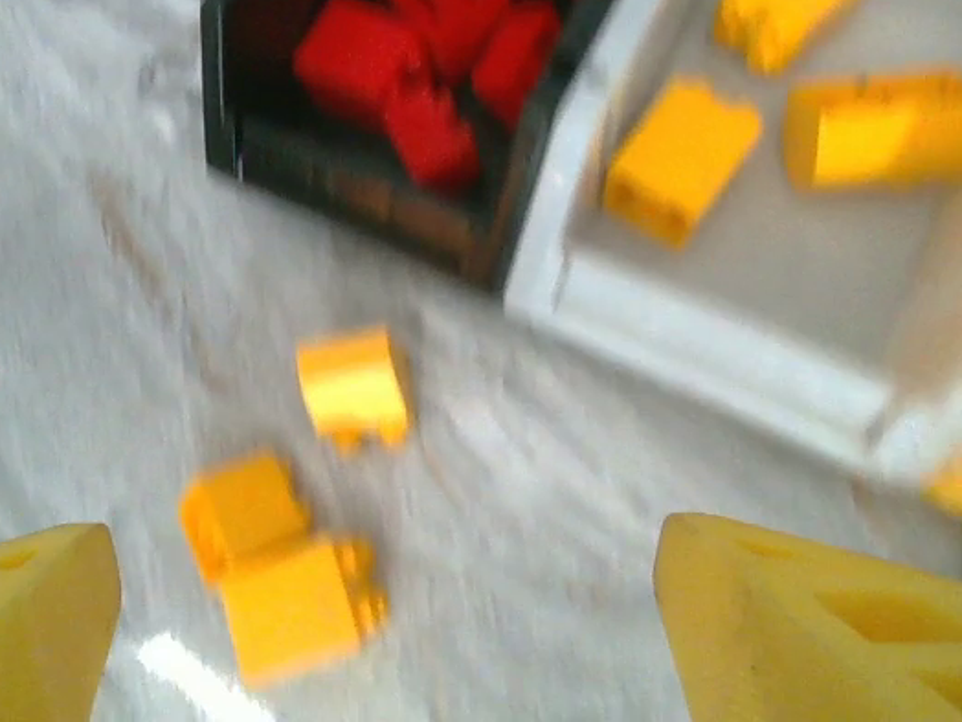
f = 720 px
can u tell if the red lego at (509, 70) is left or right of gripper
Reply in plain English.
Easy: right.
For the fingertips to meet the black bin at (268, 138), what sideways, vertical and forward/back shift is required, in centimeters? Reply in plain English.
About 4 cm left, 1 cm up and 18 cm forward.
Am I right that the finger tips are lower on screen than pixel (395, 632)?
No.
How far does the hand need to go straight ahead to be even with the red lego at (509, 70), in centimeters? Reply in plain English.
About 18 cm.
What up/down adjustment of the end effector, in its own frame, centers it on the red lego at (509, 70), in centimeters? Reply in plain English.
About 3 cm up.
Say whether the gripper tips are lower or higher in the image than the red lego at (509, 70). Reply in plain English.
In the image, the gripper tips appear lower than the red lego at (509, 70).
